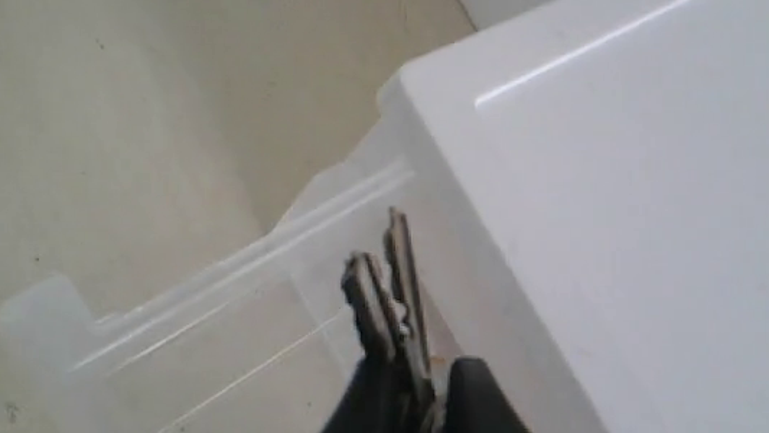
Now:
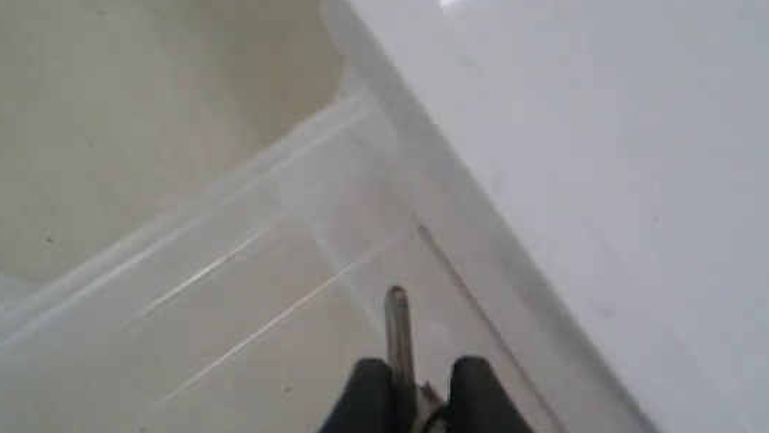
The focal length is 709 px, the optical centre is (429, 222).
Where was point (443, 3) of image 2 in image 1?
[477, 103]
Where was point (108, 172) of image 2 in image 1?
[102, 199]
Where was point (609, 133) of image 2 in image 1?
[593, 216]
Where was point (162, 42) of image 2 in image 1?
[162, 84]
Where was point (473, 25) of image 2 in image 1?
[499, 123]
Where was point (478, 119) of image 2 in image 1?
[500, 196]
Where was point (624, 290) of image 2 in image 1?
[601, 339]
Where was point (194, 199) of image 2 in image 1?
[180, 232]
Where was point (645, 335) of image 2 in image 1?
[615, 375]
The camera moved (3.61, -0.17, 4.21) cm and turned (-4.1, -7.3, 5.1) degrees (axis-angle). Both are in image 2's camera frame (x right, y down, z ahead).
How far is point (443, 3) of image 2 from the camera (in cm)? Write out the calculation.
Match in image 1: (477, 103)
Lens distortion: small
With the camera's turn undone = (477, 103) rotated by (4.1, 7.3, -5.1) degrees = (557, 40)
Parallax in x = 557 - 443 = 114 px
Pixels from centre = 557 - 429 = 128 px
Depth = (focal length * move right - pixels from centre * move ahead) / parallax = (709 * 3.61 - 128 * 4.21) / 114 = (2559.49 - 538.88) / 114 = 2020.61 / 114 = 17.7 cm
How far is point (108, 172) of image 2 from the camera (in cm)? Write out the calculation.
Match in image 1: (102, 199)
Lens distortion: small
With the camera's turn undone = (102, 199) rotated by (4.1, 7.3, -5.1) degrees = (202, 174)
Parallax in x = 202 - 108 = 94 px
Pixels from centre = 202 - 429 = -227 px
Depth = (focal length * move right - pixels from centre * move ahead) / parallax = (709 * 3.61 - (-227) * 4.21) / 94 = (2559.49 - (-955.67)) / 94 = 3515.16 / 94 = 37.4 cm
